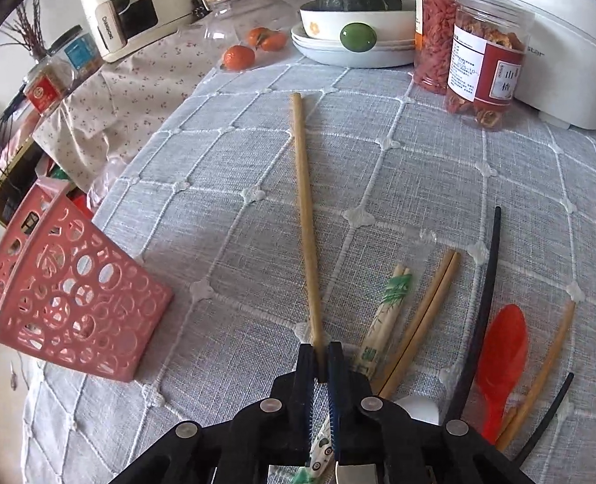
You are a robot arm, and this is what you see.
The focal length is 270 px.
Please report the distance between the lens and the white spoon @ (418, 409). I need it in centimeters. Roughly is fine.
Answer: 8
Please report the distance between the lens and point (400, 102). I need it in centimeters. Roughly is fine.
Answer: 20
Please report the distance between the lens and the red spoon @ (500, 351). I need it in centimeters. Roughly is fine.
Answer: 9
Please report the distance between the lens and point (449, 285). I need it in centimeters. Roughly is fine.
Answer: 12
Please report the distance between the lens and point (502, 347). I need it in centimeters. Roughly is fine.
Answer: 9
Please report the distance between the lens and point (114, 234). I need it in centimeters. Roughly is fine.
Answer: 20
